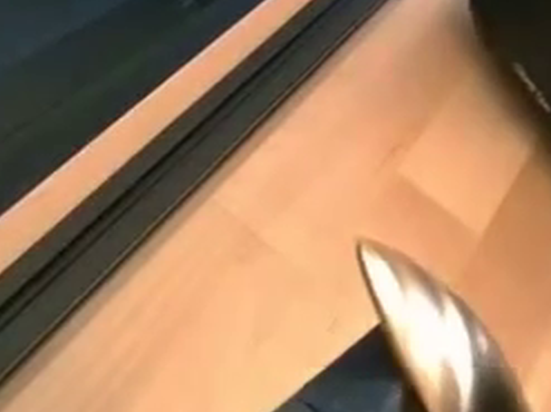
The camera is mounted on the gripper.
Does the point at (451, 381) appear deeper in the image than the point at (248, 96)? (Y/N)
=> N
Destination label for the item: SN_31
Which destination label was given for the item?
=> SN_31
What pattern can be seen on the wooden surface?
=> It is made up of rectangular wood blocks in slightly different tan shades.
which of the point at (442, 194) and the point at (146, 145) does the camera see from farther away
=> the point at (442, 194)
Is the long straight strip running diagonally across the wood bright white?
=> No, it's black.
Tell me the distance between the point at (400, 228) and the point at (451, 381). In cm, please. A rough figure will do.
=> 22 cm
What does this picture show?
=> A light wooden surface crossed by a long dark strip, with a shiny, pointed metallic object at the lower right and dark items around the edges.
